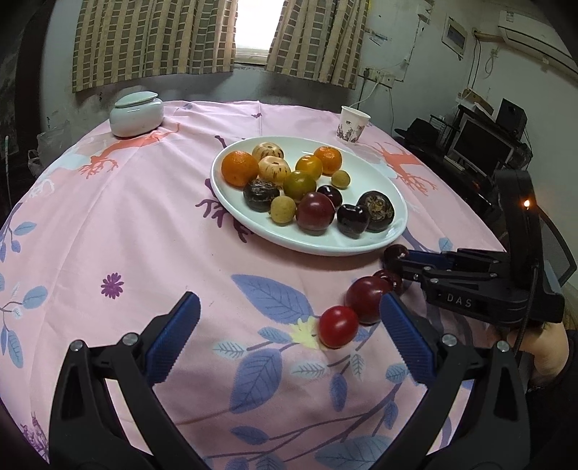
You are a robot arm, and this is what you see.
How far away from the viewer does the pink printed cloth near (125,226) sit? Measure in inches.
Roughly 7.6 inches.
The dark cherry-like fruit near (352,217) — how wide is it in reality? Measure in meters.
Roughly 0.034 meters.
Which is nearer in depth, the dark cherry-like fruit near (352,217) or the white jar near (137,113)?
The dark cherry-like fruit.
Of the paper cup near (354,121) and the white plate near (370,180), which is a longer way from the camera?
The paper cup.
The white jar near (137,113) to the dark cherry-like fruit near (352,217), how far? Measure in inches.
Roughly 18.2 inches.
